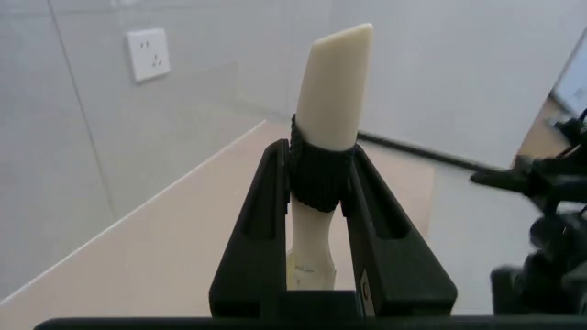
distance camera point (70, 212)
Give it in metres.
=> 0.472 meters
Is it the case that point (129, 95) lies farther from the camera than point (33, 170)? Answer yes or no.
=> yes
Could you work out the distance between point (70, 212) and point (121, 105) (metres)?
=> 0.190 meters
What's the distance to point (121, 105) from the camera position (metres)?
=> 0.504 meters
